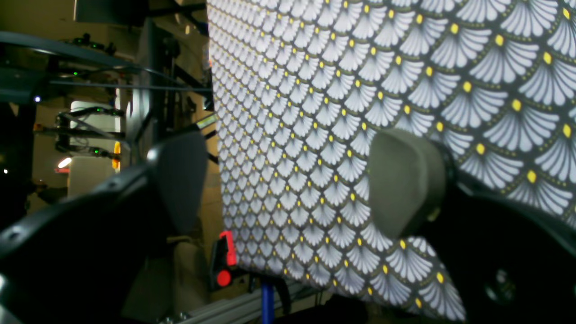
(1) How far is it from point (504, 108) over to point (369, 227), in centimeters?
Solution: 12.2 cm
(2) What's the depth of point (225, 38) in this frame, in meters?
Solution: 0.467 m
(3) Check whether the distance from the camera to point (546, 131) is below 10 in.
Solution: yep
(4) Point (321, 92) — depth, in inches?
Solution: 10.0 in
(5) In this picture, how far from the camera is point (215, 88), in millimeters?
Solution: 493 mm
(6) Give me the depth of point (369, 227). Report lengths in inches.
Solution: 8.1 in
